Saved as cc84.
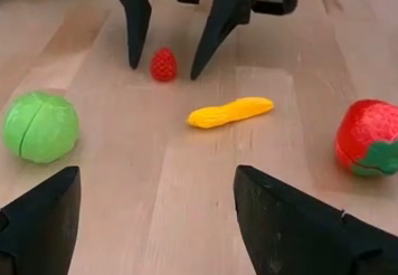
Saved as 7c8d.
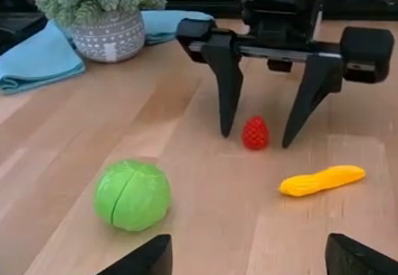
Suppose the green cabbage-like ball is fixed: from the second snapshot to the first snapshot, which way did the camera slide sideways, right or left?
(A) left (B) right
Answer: B
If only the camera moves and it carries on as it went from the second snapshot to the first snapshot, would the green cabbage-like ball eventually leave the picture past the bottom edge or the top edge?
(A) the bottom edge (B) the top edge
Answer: B
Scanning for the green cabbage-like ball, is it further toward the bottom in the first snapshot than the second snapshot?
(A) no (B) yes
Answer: A
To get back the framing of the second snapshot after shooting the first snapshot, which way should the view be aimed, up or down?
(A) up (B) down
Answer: A
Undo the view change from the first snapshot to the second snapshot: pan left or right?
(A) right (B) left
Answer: A
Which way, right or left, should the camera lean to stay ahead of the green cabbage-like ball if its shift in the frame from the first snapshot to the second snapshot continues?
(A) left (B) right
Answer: B
